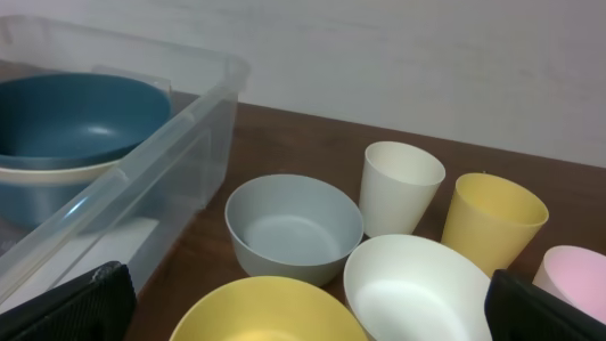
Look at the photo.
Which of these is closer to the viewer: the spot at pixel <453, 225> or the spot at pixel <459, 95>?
Measured from the camera, the closer of the spot at pixel <453, 225> and the spot at pixel <459, 95> is the spot at pixel <453, 225>.
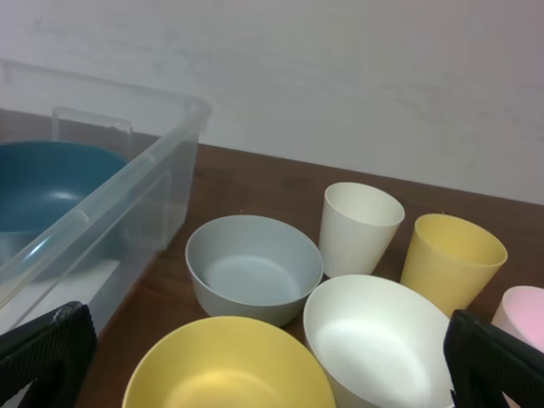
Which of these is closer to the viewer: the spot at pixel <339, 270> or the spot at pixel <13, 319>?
Measured from the camera, the closer of the spot at pixel <339, 270> and the spot at pixel <13, 319> is the spot at pixel <13, 319>.
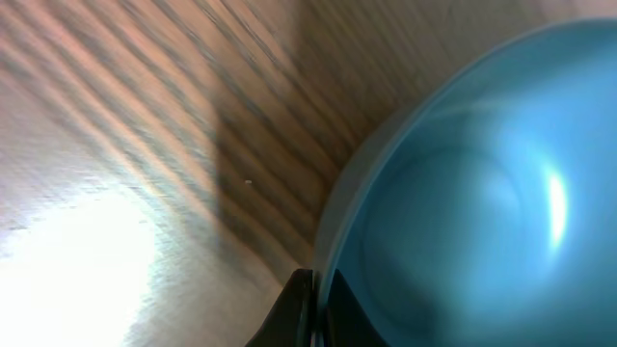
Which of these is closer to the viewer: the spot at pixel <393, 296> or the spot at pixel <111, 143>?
Measured from the camera, the closer of the spot at pixel <393, 296> and the spot at pixel <111, 143> is the spot at pixel <111, 143>.
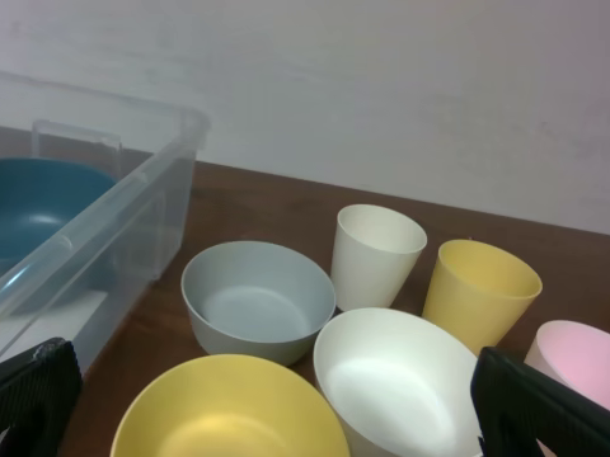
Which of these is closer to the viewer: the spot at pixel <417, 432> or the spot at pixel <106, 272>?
Measured from the camera, the closer of the spot at pixel <417, 432> and the spot at pixel <106, 272> is the spot at pixel <106, 272>.
